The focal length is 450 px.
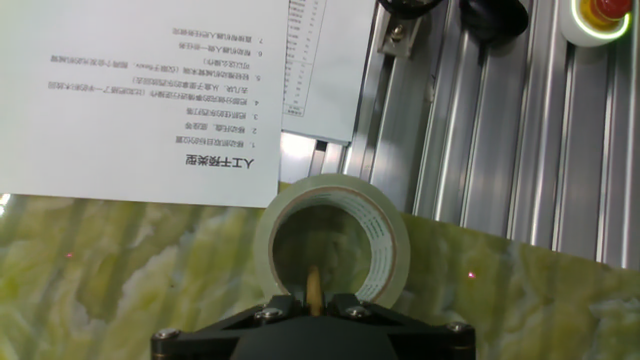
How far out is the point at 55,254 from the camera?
0.32 metres

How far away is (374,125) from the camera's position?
14.47 inches

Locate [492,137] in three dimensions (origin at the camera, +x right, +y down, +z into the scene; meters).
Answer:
(0.142, -0.032, 0.379)

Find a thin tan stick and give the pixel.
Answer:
[312, 283]

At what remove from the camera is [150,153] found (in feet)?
1.11

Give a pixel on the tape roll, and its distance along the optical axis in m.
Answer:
(332, 240), 0.342 m

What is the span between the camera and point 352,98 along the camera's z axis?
369 millimetres

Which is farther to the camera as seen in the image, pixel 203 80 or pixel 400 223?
pixel 203 80

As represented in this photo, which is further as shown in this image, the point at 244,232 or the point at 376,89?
the point at 376,89

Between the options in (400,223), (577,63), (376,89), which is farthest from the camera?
(577,63)

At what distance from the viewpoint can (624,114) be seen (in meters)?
0.40

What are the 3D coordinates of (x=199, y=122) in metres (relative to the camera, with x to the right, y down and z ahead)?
(-0.095, -0.041, 0.348)

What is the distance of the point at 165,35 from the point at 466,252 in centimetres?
29.2

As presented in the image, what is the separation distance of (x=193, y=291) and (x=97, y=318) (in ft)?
0.21

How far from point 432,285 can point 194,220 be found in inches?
7.29

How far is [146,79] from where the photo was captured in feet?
1.15

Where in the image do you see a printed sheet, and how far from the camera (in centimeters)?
(150, 95), 34.8 centimeters

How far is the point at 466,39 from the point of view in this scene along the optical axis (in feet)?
1.30

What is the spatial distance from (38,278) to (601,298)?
41.9 centimetres

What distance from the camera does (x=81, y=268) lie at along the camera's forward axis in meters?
0.32
